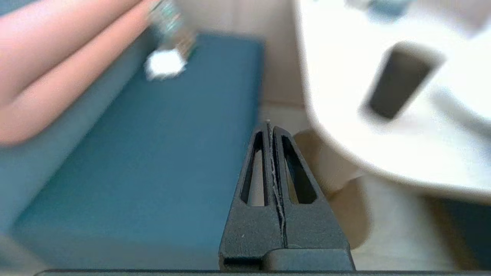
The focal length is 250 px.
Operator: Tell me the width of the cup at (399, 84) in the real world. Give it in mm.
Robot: ~62 millimetres
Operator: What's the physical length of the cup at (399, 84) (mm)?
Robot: ~116 millimetres
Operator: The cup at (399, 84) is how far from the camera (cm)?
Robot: ~41.2 centimetres
